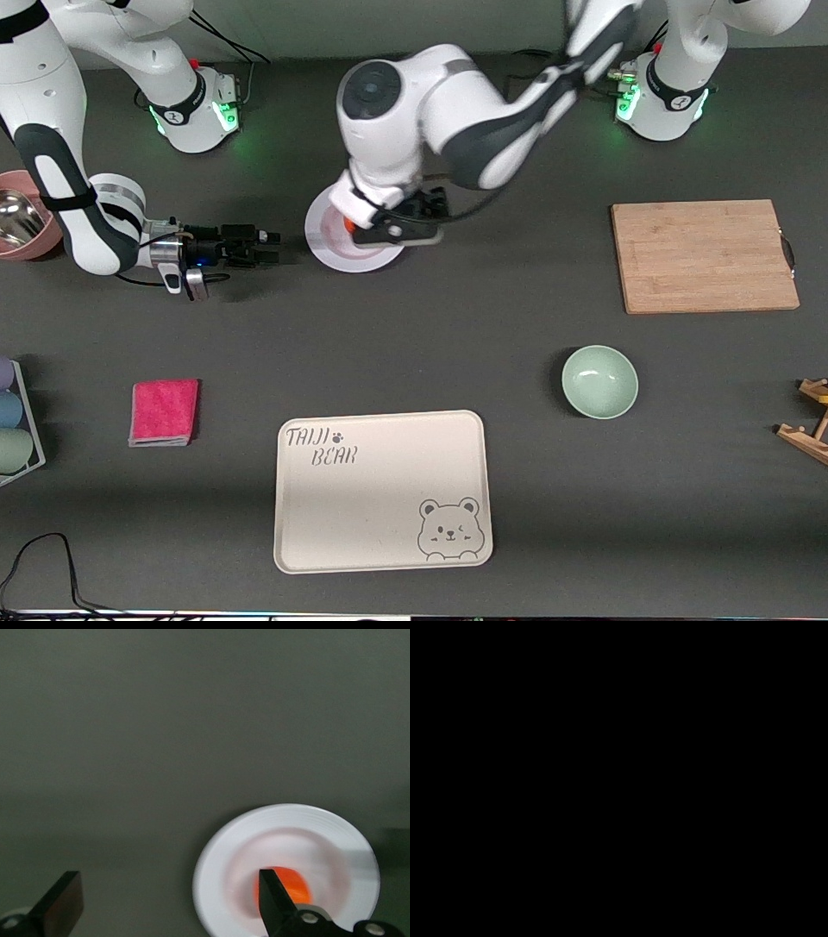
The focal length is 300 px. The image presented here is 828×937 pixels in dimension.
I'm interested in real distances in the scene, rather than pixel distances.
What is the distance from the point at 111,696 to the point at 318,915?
0.323 meters

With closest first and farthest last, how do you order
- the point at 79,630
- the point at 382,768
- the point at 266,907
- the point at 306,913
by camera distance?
the point at 306,913 → the point at 266,907 → the point at 79,630 → the point at 382,768

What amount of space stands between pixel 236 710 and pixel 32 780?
0.892 feet

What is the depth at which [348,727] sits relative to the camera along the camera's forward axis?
363 millimetres

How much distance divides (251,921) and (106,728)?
310 mm

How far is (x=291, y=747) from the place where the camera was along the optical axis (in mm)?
368

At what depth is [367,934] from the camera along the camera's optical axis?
9.8 centimetres

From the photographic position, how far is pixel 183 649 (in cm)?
34.0

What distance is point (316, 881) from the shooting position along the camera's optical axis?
0.406 metres

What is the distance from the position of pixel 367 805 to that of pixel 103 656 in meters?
0.367

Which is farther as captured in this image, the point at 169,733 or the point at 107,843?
the point at 107,843

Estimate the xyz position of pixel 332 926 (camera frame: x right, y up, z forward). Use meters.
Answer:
(0.044, -0.050, 0.108)

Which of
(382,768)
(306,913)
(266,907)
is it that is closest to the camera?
(306,913)

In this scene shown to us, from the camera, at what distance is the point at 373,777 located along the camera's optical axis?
1.239 ft

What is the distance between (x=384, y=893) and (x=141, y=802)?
344 mm

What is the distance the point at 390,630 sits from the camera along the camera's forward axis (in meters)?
0.339

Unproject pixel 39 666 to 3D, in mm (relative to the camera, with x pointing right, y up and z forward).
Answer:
(-195, 137, 342)

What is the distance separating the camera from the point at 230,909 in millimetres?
396

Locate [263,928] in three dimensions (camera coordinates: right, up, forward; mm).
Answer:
(77, -193, 407)

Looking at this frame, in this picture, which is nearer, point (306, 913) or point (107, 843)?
point (306, 913)

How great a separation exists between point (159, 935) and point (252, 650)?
1.292ft

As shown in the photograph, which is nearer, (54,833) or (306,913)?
(306,913)

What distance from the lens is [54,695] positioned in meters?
0.350
